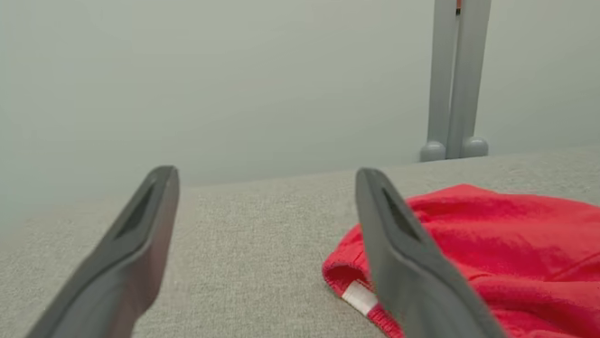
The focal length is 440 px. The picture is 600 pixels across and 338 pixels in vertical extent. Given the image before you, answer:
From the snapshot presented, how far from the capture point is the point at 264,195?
0.401 m

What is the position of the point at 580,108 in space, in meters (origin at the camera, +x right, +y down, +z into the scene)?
(0.438, -0.096, 0.741)

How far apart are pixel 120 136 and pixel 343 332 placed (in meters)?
0.567

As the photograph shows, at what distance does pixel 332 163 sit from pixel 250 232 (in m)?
0.423

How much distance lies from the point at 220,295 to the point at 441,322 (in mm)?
232

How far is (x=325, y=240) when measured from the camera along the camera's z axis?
0.329 m

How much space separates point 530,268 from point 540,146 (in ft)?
1.978

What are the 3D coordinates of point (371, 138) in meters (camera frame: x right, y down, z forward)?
(0.115, -0.051, 0.739)

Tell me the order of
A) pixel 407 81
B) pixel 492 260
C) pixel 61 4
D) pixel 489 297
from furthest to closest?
1. pixel 407 81
2. pixel 61 4
3. pixel 492 260
4. pixel 489 297

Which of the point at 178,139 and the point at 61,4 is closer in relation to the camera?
the point at 61,4

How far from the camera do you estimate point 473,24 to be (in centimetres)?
66.0

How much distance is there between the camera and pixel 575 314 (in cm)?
21.1

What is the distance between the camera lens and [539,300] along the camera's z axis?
0.714 ft

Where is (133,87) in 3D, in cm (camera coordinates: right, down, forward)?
(-25.8, -12.9, 66.4)

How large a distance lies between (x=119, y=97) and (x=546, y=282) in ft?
2.038

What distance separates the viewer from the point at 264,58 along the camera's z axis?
2.159 ft

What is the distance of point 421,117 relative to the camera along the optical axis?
0.728 meters

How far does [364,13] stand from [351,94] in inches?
4.82

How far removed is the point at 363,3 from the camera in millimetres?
632

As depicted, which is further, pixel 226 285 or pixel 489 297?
pixel 226 285

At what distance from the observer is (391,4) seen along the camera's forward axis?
2.089 ft

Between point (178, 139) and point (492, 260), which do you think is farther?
point (178, 139)

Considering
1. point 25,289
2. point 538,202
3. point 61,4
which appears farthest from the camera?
point 61,4
